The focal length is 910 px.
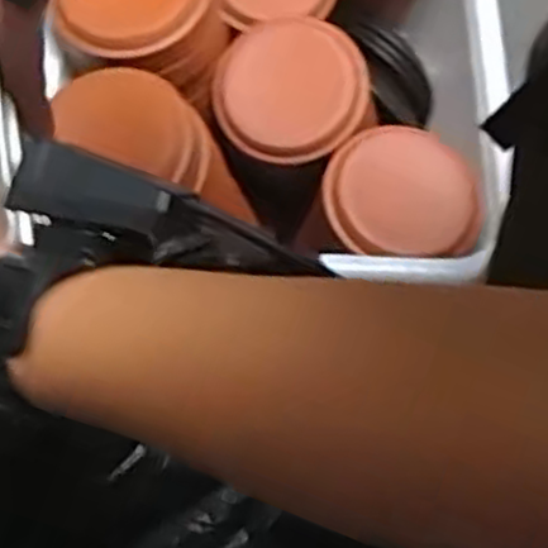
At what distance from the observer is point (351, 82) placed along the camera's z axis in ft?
3.219

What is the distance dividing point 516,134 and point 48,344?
1.246ft

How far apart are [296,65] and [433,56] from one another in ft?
0.965

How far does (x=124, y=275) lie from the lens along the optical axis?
0.306 metres

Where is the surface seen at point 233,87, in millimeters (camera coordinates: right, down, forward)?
(-44, -204, 991)

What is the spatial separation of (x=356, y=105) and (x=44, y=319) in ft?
2.352

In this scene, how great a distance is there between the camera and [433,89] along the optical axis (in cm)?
120.2

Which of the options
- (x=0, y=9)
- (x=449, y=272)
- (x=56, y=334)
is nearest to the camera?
(x=56, y=334)

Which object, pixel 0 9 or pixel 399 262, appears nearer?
pixel 0 9

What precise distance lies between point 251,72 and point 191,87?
0.221 feet

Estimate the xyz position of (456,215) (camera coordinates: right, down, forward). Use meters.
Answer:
(0.196, -0.063, 0.971)

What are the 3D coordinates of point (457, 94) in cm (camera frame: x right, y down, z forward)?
(24.2, -23.7, 118.5)

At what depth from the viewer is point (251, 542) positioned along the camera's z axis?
636 mm

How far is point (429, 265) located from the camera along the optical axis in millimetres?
903

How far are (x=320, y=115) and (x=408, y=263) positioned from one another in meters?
0.193

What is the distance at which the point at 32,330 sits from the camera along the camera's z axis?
1.015ft

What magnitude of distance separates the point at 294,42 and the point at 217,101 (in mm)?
109

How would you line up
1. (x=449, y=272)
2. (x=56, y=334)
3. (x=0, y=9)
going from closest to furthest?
(x=56, y=334) → (x=0, y=9) → (x=449, y=272)

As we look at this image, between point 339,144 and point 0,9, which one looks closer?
point 0,9

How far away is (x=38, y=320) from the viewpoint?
310 mm

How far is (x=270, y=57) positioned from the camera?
0.994 meters

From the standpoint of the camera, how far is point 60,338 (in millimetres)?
306
